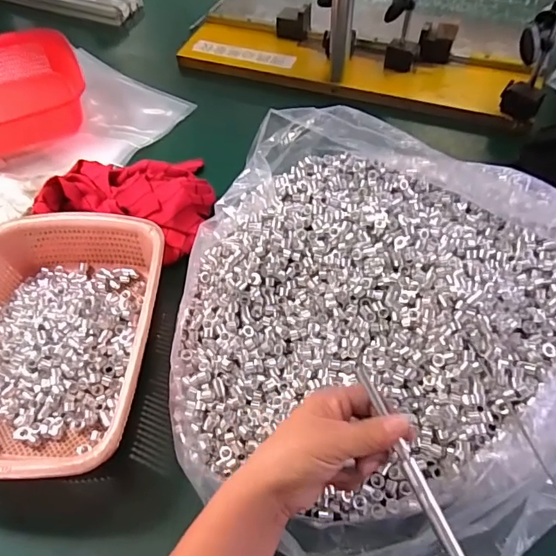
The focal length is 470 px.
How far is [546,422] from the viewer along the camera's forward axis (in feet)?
1.37

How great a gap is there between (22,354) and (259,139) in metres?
0.34

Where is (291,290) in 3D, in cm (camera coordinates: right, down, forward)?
(1.4, 1.5, 51.4)

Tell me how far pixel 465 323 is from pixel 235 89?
0.60m

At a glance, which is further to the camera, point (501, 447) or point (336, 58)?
point (336, 58)

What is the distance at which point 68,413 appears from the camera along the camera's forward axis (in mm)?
454

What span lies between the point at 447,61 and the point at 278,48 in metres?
0.28

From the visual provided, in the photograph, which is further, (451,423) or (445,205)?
(445,205)

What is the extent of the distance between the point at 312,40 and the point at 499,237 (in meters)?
0.53

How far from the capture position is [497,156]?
2.376 ft

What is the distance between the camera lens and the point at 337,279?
0.51 m

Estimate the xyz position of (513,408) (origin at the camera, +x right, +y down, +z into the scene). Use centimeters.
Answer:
(20.7, 11.7, 42.6)

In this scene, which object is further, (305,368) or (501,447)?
(305,368)

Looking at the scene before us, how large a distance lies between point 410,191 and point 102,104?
0.53m

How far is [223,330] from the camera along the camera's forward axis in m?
0.48

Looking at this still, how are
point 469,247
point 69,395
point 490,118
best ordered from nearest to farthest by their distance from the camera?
1. point 69,395
2. point 469,247
3. point 490,118

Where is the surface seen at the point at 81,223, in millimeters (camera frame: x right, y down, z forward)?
(-237, -65, 549)

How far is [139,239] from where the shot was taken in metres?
0.55

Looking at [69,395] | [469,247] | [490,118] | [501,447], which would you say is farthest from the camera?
[490,118]

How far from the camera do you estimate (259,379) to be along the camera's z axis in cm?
46.5

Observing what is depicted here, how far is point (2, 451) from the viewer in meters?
0.44

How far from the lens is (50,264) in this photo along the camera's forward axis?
586mm

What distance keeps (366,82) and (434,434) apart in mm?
590
